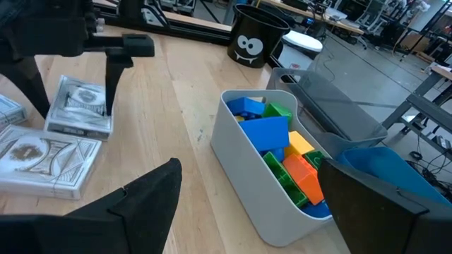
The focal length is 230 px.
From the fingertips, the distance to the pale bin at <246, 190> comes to 16.5 cm.
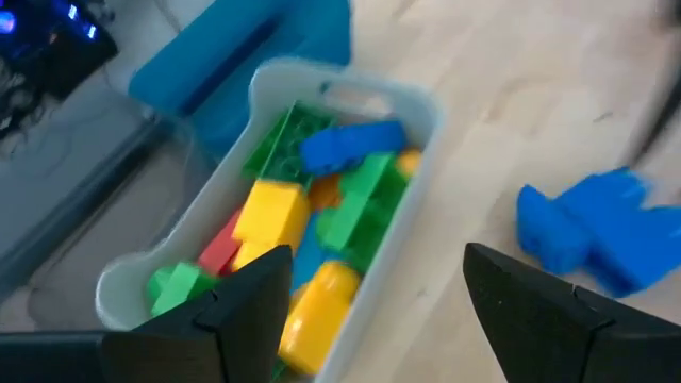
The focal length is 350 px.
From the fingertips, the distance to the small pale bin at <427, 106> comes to 12.4 cm.
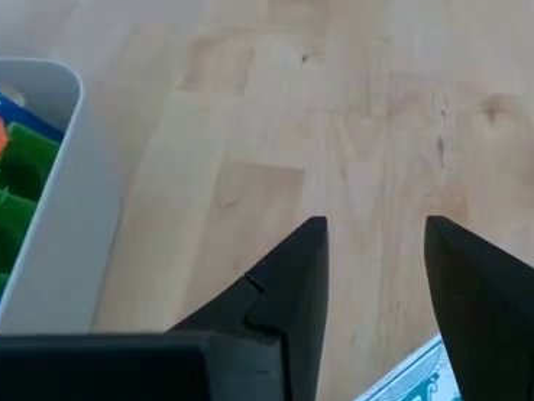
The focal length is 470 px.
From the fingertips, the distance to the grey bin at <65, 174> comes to 12.5 cm.
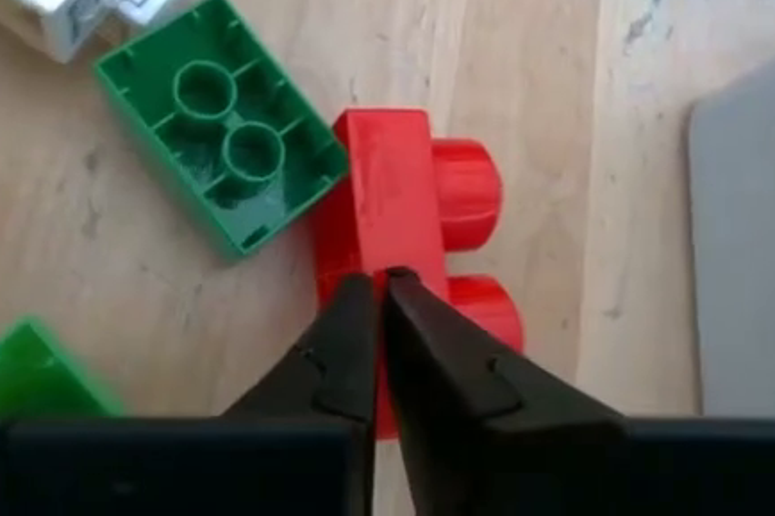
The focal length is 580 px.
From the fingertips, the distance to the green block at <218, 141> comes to 4.1 cm.
